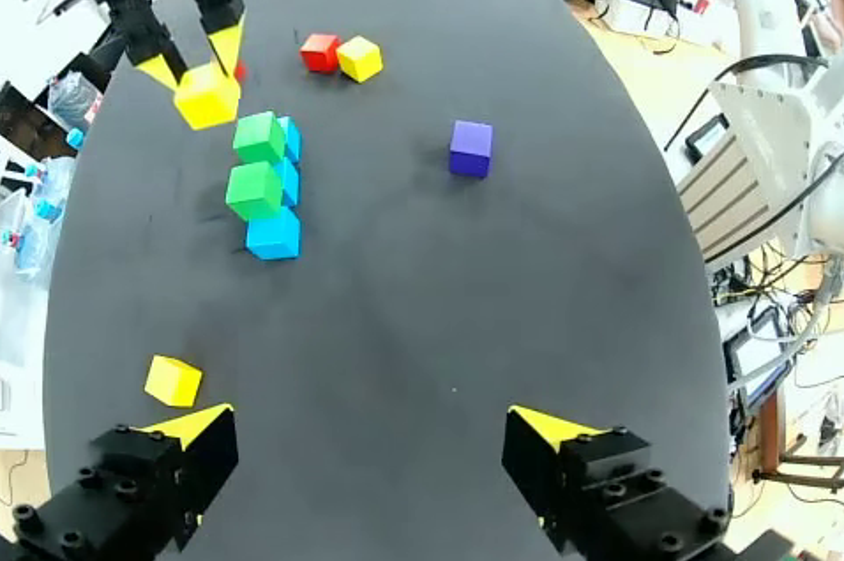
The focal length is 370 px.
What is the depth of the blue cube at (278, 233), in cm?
27.8
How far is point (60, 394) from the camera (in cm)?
29.1
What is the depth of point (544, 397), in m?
0.22
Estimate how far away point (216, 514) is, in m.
0.23
